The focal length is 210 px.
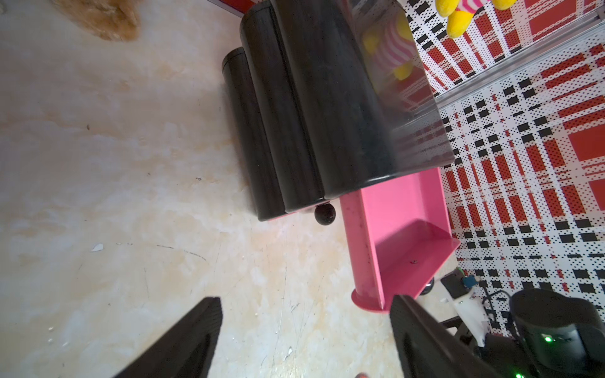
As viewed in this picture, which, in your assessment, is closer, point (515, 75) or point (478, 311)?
point (478, 311)

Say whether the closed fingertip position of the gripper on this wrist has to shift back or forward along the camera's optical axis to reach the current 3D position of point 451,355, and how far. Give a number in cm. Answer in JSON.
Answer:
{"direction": "back", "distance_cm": 3.4}

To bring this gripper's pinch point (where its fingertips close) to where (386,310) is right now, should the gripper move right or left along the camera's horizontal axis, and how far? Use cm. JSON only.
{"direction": "right", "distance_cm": 5.5}

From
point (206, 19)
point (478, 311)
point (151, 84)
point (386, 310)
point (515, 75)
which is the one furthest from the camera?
point (515, 75)

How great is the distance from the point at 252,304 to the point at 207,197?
0.406 feet

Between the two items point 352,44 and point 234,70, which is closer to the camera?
point 352,44

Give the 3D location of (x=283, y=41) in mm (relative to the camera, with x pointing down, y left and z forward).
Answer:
(-123, 19, 191)

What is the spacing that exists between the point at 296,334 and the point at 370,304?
157 millimetres

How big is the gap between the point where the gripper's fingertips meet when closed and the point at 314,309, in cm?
22.0

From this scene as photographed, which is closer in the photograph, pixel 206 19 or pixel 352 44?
pixel 352 44

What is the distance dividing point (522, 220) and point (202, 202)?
0.794m

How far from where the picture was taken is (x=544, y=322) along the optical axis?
23.3 cm

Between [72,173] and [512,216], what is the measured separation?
2.915 feet

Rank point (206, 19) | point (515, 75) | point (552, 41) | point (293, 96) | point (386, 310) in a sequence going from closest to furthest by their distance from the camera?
point (386, 310), point (293, 96), point (206, 19), point (552, 41), point (515, 75)

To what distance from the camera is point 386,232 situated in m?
0.199

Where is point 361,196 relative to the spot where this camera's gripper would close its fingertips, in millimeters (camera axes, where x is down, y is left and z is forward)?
(-44, -41, 57)

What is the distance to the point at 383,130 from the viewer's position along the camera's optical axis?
0.149 meters

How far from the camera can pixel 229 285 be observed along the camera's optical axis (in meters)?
0.230

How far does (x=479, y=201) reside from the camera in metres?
0.651

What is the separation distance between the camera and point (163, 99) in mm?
237

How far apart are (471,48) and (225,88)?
24.35 inches

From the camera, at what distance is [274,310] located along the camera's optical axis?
0.254 meters

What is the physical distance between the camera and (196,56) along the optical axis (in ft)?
0.906

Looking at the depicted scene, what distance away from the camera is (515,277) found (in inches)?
23.26

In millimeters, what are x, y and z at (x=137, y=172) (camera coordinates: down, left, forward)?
(-13, 161, 205)

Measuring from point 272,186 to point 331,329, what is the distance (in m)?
0.213

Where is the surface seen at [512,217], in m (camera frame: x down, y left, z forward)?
(0.080, -0.586, 0.595)
